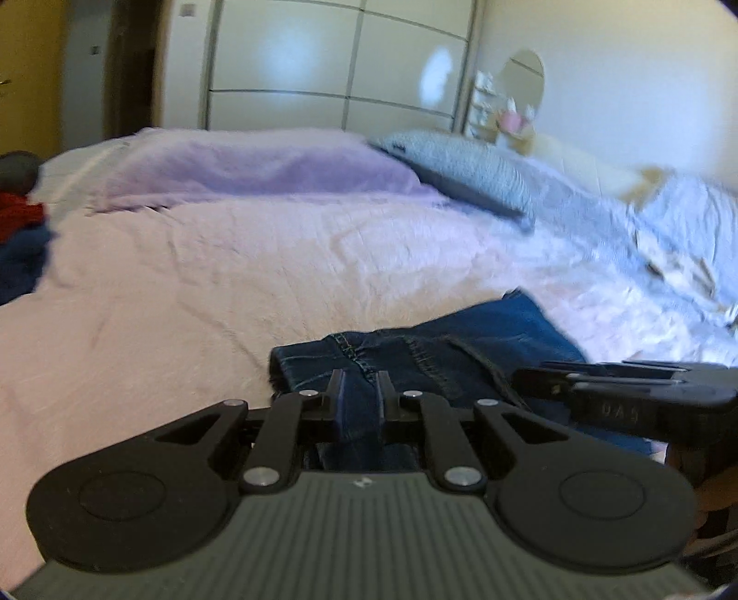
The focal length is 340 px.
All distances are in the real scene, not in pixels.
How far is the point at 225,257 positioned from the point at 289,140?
1.245 feet

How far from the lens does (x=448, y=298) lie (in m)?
0.43

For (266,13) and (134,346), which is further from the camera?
(266,13)

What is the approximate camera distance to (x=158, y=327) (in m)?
0.28

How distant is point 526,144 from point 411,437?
1760mm

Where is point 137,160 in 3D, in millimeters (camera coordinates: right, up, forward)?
(-401, 243, 468)

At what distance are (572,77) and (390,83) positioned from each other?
3.210 feet

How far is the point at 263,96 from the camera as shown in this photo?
4.724 ft

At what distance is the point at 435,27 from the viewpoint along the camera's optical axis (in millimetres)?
1513

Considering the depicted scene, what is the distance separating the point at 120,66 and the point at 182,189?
1.93 meters

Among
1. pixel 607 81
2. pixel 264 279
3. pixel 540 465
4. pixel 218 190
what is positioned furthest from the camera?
pixel 607 81

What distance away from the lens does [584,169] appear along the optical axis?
3.580ft

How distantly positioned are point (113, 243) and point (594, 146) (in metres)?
1.72

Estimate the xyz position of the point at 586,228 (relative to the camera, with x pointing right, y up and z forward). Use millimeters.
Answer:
(593, 190, 776)

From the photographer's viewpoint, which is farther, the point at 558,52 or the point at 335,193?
the point at 558,52

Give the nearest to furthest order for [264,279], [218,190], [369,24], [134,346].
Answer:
[134,346] → [264,279] → [218,190] → [369,24]

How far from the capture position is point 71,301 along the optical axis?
27.1 centimetres

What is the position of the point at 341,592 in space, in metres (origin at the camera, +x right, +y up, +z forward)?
(-0.003, -0.041, 0.035)

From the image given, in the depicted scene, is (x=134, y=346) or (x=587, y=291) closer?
(x=134, y=346)

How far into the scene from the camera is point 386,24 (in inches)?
56.26

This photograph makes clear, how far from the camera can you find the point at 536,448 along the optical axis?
6.5 cm

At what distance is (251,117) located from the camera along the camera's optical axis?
1.48 meters

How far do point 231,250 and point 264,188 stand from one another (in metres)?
0.21
